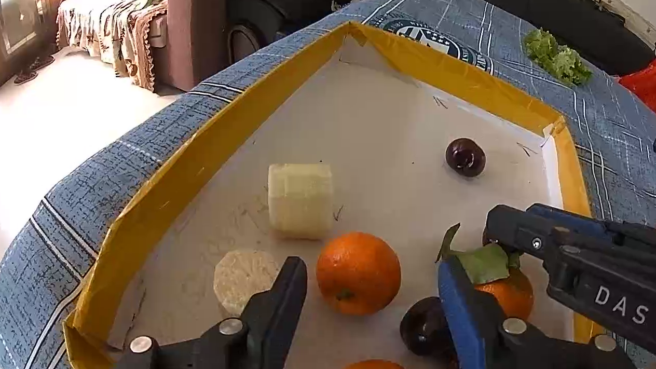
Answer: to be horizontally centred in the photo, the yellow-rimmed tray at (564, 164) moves left.
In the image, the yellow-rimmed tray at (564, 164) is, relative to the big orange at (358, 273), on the right.
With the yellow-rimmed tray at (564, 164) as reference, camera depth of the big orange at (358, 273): closer.
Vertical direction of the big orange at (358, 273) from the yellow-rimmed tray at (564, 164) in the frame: down
